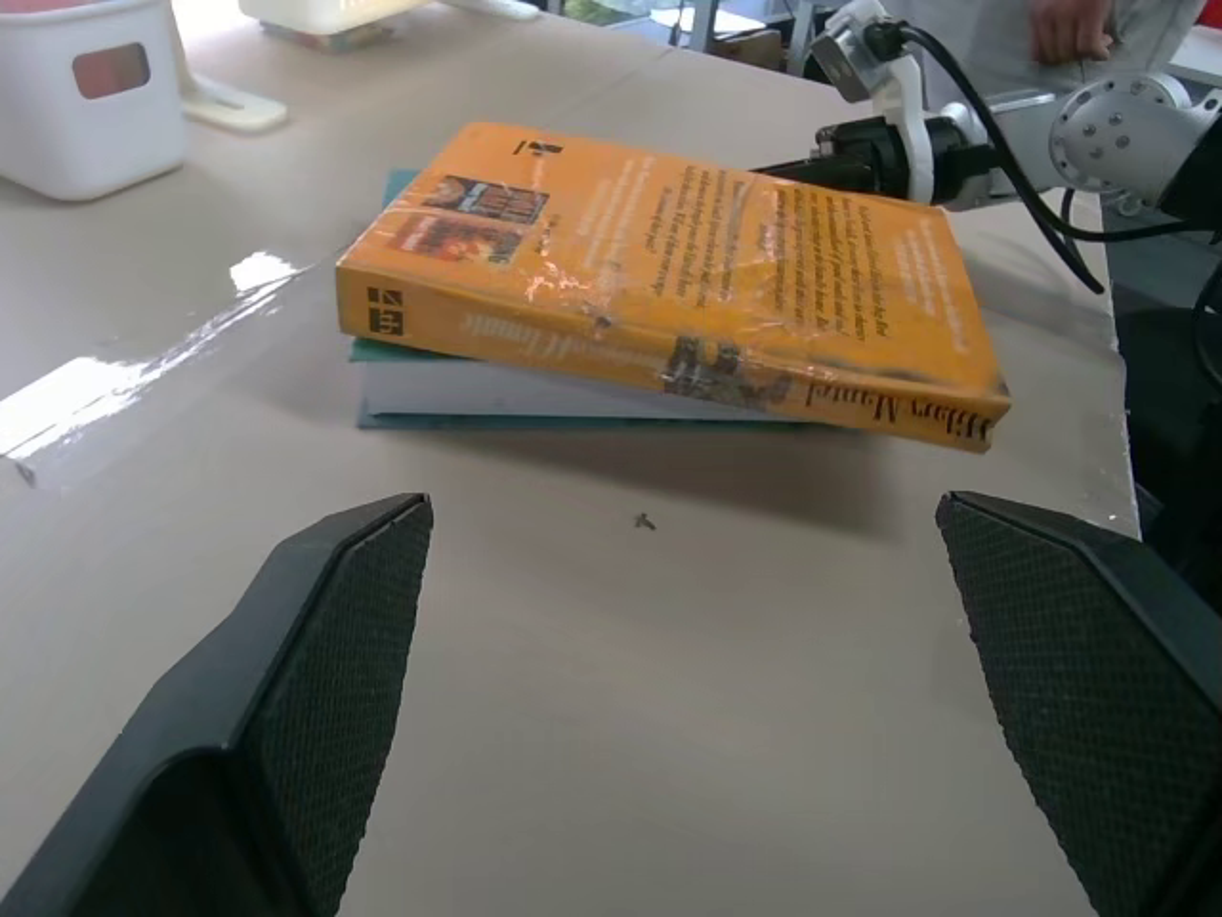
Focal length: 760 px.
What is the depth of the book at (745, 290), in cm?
27.1
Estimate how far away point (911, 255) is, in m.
0.306
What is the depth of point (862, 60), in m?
0.366
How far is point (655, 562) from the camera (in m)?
0.232
